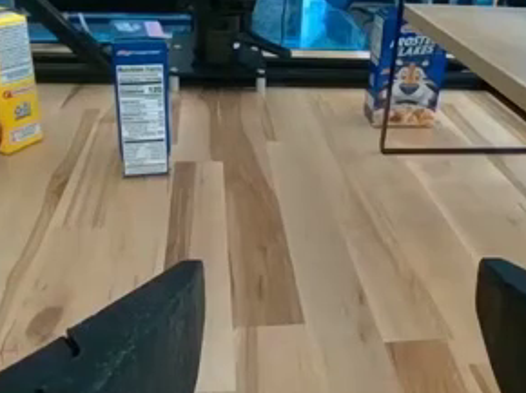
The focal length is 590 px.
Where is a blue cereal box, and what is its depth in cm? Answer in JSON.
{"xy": [416, 62], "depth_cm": 62.2}
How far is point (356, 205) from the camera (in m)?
0.494
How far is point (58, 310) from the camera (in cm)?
35.4
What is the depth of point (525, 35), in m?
0.442
